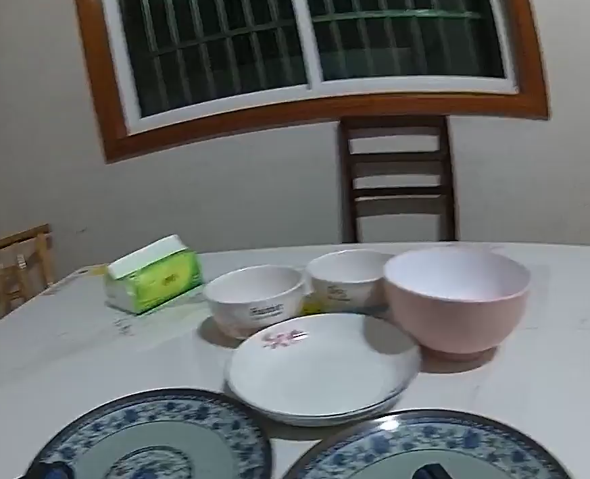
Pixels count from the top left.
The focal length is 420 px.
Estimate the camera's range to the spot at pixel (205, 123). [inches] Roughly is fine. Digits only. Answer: 53
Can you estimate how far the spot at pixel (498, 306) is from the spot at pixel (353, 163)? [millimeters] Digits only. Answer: 1002
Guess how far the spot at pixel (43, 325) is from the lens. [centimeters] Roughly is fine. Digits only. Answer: 60
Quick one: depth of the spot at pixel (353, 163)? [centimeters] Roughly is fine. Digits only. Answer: 127
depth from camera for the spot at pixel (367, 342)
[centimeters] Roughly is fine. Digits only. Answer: 41
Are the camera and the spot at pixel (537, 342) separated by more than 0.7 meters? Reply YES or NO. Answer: NO
